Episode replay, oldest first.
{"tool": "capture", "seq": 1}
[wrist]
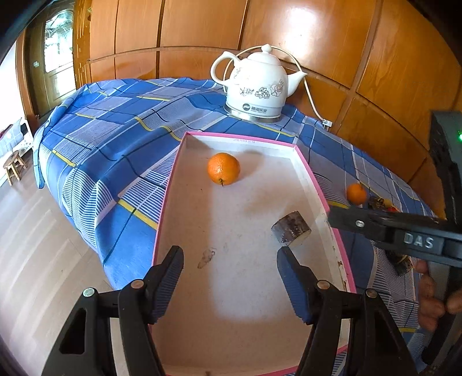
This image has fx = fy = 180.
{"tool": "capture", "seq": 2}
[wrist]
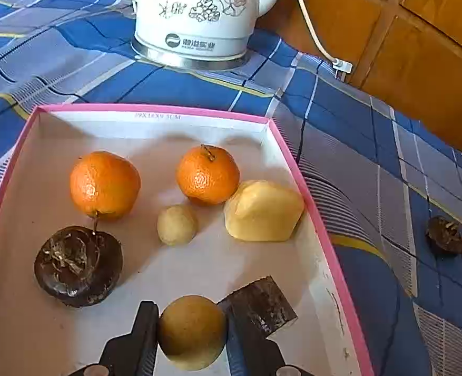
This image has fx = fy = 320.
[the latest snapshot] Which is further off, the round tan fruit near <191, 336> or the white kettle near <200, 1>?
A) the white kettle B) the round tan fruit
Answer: A) the white kettle
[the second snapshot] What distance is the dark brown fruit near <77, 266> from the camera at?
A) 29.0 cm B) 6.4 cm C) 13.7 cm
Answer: C) 13.7 cm
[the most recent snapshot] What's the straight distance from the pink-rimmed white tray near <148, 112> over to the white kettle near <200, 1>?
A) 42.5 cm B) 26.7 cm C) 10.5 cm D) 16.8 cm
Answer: D) 16.8 cm
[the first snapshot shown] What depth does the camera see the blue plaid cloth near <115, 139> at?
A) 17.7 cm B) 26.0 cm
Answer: B) 26.0 cm
